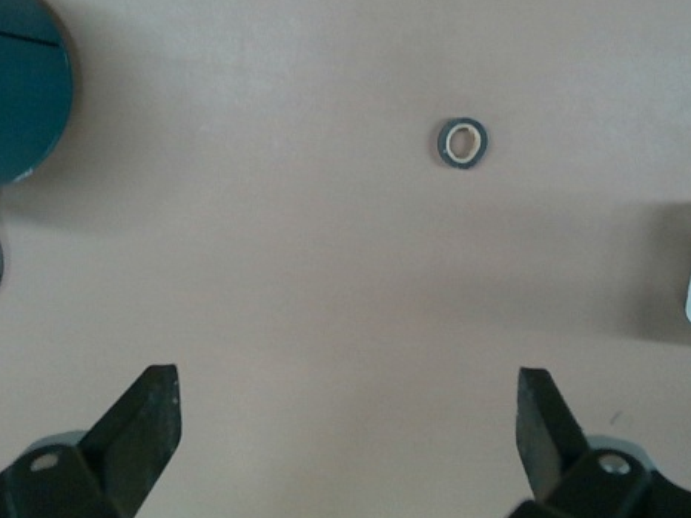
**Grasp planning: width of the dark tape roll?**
About 0.053 m

